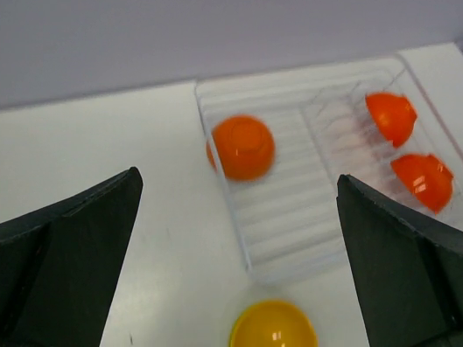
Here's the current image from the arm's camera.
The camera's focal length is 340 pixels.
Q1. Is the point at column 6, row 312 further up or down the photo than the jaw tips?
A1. down

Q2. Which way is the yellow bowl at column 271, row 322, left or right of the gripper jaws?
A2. right

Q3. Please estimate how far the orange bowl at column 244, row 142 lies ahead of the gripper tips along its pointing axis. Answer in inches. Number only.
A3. 10.0

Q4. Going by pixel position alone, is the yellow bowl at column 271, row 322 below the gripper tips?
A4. yes

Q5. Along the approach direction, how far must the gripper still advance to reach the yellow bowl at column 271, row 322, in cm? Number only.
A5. 1.9

